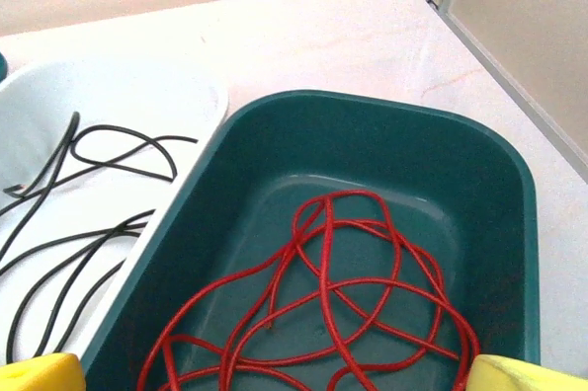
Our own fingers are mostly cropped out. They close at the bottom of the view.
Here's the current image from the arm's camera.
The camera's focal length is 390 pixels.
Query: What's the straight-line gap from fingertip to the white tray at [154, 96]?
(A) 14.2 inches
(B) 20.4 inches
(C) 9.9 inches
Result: C
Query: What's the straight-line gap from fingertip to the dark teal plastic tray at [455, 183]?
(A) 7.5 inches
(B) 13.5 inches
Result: A
